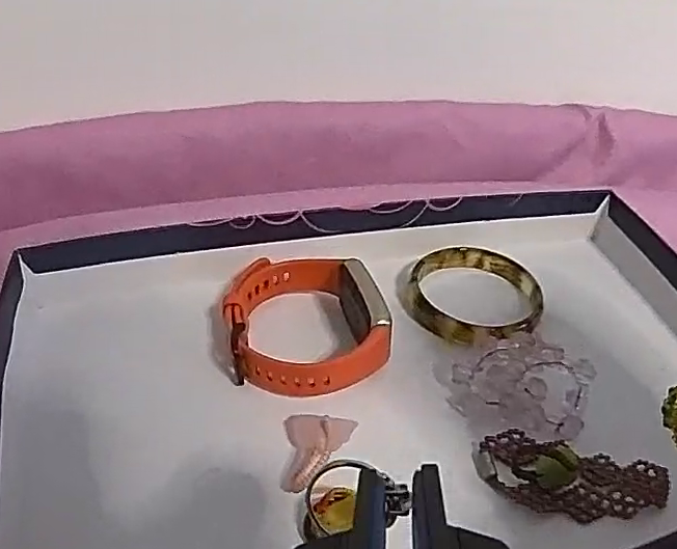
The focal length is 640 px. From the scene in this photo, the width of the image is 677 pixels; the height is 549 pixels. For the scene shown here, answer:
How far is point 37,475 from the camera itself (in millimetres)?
191

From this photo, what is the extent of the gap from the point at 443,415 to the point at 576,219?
15.3cm

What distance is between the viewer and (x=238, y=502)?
19.5 cm

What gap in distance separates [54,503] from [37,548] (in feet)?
0.062

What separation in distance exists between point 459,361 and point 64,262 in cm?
17.3

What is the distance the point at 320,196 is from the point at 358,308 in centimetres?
7.7

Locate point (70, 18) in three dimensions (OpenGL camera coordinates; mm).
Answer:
(-142, 136, -297)

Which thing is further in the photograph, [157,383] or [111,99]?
[111,99]

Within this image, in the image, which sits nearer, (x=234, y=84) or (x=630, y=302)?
(x=630, y=302)

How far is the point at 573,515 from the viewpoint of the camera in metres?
0.196

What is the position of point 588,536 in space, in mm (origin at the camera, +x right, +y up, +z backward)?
(83, -87, -190)

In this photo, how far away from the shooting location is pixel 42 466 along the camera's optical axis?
0.195 meters

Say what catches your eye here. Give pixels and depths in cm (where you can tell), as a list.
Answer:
- purple bead bracelet (577, 482)
- clear bead bracelet (520, 383)
- gold-green bead chain (676, 406)
- amber ring (329, 513)
- mottled yellow bangle (474, 300)
- orange watch (308, 341): 25.4 cm

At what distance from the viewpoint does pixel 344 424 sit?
222mm

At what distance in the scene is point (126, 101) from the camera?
0.331m

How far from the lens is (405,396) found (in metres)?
0.236

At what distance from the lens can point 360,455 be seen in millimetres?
214

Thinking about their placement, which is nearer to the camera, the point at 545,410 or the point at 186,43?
the point at 545,410
